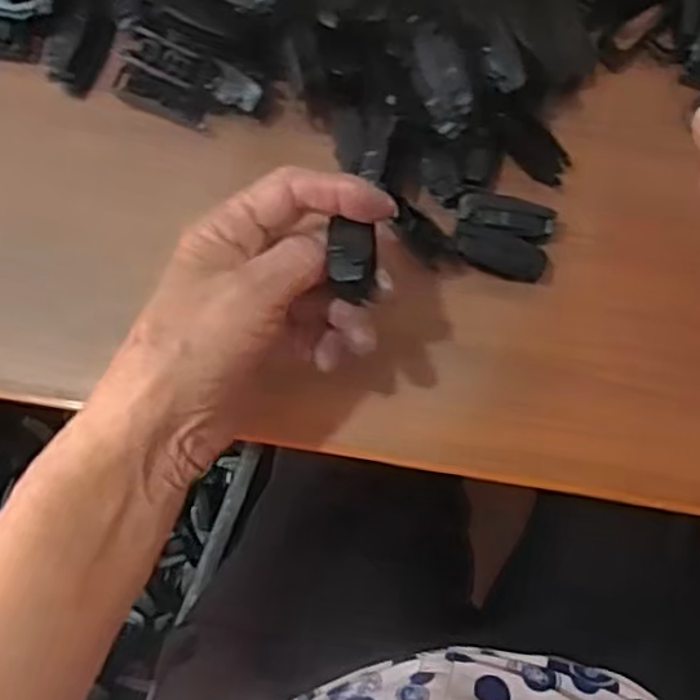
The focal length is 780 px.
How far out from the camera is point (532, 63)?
1.227ft

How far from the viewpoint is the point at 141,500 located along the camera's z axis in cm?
29.9

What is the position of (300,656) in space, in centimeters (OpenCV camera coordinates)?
(-2.7, 18.8, 47.2)

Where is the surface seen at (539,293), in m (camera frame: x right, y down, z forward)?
(0.101, -0.028, 0.397)

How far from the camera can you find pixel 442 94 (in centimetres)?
36.5

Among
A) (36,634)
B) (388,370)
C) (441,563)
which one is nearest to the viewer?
(36,634)

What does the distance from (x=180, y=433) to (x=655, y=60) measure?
1.016 feet

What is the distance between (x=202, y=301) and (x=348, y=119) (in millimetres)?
147

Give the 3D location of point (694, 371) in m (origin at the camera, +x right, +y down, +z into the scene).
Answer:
(0.184, 0.012, 0.394)

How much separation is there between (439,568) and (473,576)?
21mm

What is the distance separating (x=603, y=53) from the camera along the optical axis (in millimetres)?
405

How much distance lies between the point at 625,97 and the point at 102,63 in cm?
26.6

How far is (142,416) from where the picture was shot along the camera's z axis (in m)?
0.283

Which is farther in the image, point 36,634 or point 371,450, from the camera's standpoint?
point 371,450

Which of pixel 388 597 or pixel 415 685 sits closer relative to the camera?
pixel 415 685

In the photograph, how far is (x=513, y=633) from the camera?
452 millimetres

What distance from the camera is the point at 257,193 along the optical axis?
311 mm

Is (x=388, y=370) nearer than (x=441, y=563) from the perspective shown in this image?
Yes

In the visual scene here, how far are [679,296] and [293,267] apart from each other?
215 mm

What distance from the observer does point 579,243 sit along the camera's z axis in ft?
1.293

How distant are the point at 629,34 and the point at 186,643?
45.8 cm

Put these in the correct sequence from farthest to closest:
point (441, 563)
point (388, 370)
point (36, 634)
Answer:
point (441, 563), point (388, 370), point (36, 634)

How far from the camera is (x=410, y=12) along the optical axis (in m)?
0.377
